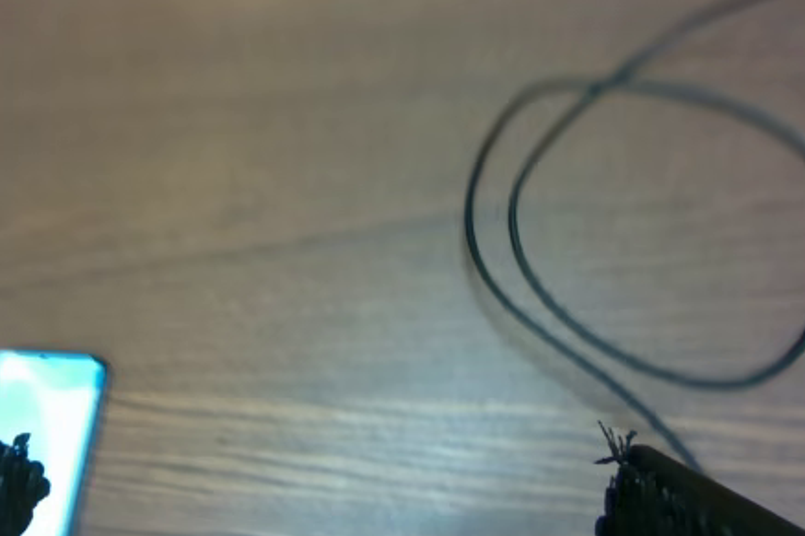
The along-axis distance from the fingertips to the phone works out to twenty-two centimetres.
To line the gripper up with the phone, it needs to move seventeen centimetres left.
